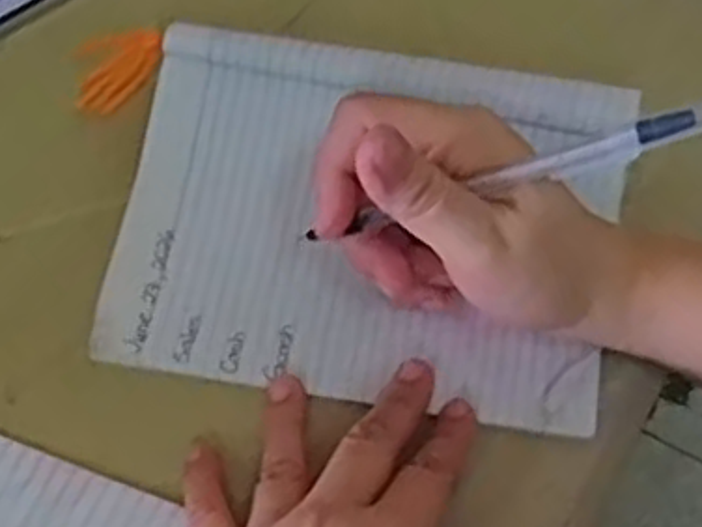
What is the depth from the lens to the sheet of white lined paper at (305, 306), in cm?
43.3
